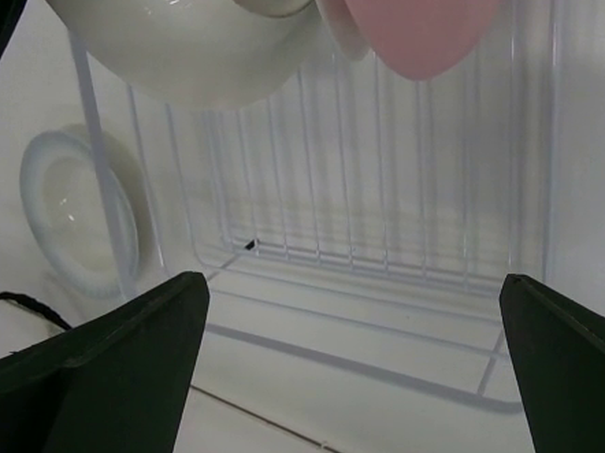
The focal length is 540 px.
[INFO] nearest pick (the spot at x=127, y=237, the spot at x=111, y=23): the spot at x=111, y=23
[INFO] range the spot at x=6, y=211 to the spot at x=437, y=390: 0.594 meters
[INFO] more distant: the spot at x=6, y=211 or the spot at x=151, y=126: the spot at x=6, y=211
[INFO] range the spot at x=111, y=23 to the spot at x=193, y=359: 0.139 meters
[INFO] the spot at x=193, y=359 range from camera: 0.146 meters
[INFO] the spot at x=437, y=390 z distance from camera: 0.430 meters
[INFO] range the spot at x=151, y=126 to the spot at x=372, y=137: 0.235 meters
